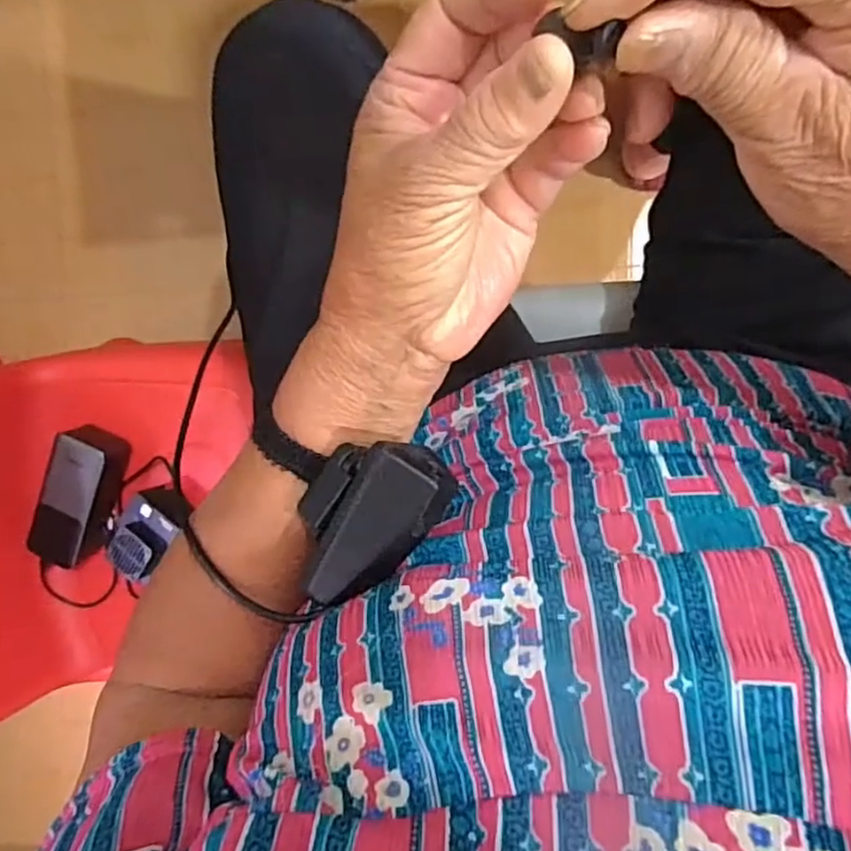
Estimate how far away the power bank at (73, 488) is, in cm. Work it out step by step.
Endpoints: (98, 427), (60, 568)
Real span ≈ 14.2 cm
Apparent span = √((98 − 60)² + (568 − 427)²) = 146 px
Focal length ≈ 670 px
Depth = focal length × real span / apparent span = 670 × 14.2 / 146 = 65.2 cm
